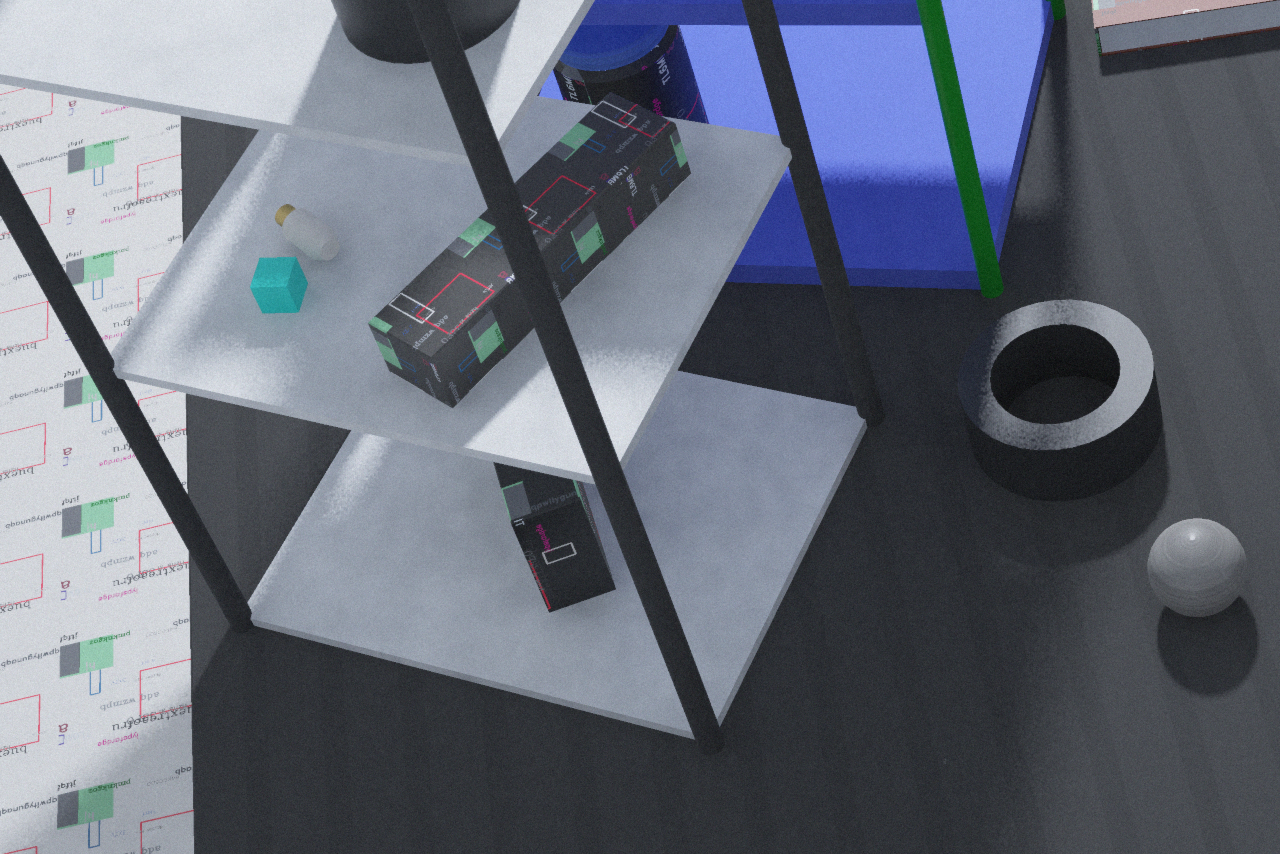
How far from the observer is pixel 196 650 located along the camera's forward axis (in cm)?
191.3

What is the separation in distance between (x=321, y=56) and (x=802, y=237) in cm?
56.0

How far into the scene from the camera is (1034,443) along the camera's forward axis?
5.914 ft

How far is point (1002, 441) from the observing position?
1.809m

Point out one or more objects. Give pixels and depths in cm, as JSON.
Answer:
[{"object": "box", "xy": [570, 231], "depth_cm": 166.7}]

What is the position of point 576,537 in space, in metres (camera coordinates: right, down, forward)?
(-0.037, 0.064, 1.815)

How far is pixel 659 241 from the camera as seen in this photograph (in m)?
1.699

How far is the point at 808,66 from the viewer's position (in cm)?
208.9

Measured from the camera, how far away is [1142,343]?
1.831 m

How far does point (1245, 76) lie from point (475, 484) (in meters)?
0.559

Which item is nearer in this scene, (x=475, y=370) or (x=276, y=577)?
(x=475, y=370)

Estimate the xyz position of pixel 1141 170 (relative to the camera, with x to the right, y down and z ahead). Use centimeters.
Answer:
(31.6, -16.2, 198.4)

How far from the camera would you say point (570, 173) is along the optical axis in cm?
168.8

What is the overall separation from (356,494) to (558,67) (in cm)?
29.4

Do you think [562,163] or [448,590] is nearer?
[562,163]

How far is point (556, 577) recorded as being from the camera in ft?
6.024

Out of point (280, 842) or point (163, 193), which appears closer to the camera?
point (280, 842)

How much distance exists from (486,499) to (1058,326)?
1.191 ft
